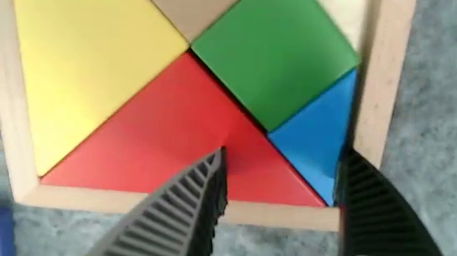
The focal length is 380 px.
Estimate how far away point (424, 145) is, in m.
0.116
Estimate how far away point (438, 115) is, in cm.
11.2
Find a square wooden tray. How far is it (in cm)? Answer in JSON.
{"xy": [393, 47], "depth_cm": 10.0}
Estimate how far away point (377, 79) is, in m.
0.104
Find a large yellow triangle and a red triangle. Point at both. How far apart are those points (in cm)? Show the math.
Large yellow triangle: pixel (79, 47), depth ≈ 10.0 cm
Red triangle: pixel (158, 140), depth ≈ 10.9 cm
Offset across the image ≈ 3.1 cm
Depth offset = 10.9 - 10.0 = 0.9 cm
Total distance = √(offset across the image² + depth offset²) = √(3.1² + 0.9²) = 3.2 cm
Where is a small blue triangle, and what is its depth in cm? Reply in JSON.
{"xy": [314, 135], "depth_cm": 10.9}
